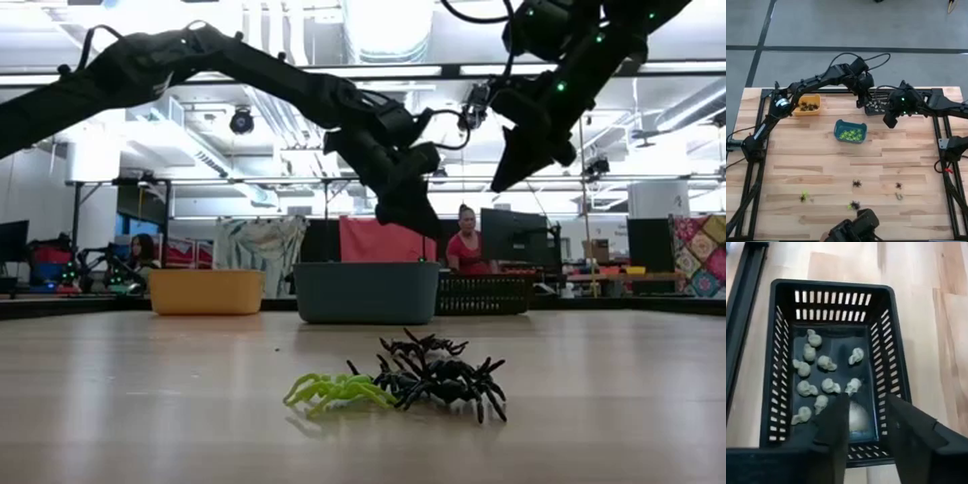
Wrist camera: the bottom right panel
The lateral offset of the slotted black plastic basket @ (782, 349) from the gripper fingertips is 7.0 centimeters left.
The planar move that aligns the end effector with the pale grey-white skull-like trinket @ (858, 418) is 0.1 centimeters left and 6.5 centimeters down.
